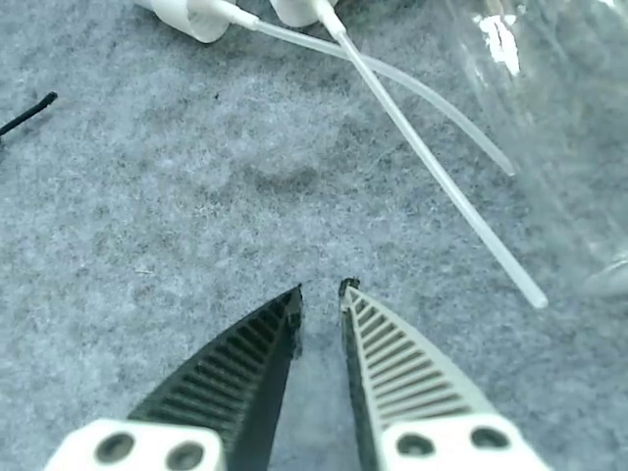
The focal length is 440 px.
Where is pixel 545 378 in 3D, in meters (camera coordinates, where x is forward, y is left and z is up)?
(0.122, -0.064, -0.039)

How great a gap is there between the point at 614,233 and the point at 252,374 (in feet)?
0.332

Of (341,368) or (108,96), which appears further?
(108,96)

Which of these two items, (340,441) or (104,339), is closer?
(340,441)

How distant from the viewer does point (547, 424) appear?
121 millimetres

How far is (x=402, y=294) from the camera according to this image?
132mm

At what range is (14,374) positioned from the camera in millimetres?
169

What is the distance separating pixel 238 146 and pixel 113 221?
0.180ft

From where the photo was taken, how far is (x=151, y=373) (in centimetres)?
15.3

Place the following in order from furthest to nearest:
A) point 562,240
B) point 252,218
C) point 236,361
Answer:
point 252,218 → point 562,240 → point 236,361

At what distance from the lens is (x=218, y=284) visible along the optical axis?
0.486ft

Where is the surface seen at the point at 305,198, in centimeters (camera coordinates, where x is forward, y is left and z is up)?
(14.1, 0.2, 1.1)

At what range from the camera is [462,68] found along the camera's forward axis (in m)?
0.130

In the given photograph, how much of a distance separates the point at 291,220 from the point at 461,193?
0.174 ft

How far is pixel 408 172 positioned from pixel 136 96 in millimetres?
101

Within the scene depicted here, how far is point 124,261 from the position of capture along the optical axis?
15.9 centimetres

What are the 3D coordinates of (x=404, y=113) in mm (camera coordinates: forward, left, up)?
(134, -28, 37)

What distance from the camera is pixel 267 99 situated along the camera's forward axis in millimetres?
146

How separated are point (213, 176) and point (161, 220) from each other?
25mm

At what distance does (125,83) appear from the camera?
0.531 feet

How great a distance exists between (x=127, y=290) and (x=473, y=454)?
0.127m

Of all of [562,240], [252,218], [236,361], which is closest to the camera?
[236,361]
